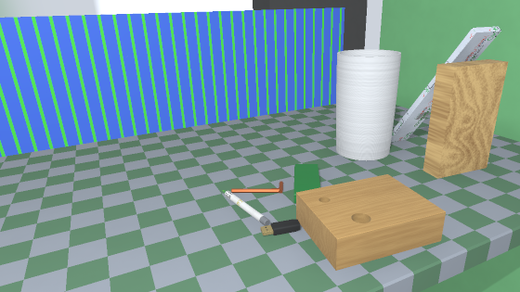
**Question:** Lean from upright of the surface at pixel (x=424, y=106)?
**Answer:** 37 deg

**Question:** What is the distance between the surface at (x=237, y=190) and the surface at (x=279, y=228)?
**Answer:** 0.118 m

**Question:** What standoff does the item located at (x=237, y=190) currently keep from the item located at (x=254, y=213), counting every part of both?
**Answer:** 0.005 m

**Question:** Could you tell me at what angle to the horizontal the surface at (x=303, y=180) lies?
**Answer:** 0 deg

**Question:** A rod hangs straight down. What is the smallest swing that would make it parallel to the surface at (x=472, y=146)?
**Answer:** 0 deg

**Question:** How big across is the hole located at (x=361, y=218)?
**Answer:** 0.020 m

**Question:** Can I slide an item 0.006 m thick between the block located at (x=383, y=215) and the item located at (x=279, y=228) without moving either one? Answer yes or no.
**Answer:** no

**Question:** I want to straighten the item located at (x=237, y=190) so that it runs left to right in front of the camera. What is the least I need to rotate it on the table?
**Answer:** 5 deg

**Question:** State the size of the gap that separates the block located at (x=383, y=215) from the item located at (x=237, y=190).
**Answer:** 0.067 m

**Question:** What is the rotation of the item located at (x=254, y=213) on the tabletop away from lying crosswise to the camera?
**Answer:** 56 deg

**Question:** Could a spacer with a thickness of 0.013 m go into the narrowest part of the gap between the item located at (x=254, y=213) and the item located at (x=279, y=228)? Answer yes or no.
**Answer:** no

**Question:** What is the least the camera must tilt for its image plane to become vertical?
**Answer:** 21 deg

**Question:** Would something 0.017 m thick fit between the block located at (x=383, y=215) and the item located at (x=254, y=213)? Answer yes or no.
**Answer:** yes

